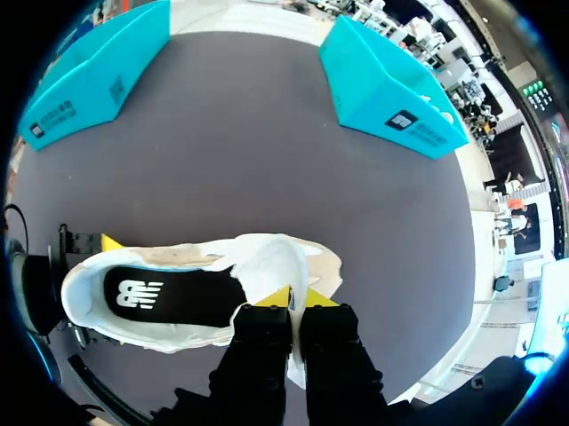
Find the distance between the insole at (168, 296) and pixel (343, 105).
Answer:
Roughly 38.5 centimeters
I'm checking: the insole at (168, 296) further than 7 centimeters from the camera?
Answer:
Yes
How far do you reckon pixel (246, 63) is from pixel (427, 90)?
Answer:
Roughly 55.5 centimeters
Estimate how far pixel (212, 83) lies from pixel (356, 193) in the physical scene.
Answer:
Roughly 31.2 centimeters
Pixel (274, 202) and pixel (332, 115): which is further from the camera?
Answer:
Pixel (332, 115)
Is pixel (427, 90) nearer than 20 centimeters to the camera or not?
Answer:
No
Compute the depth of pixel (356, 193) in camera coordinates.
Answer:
Roughly 29.0 centimeters
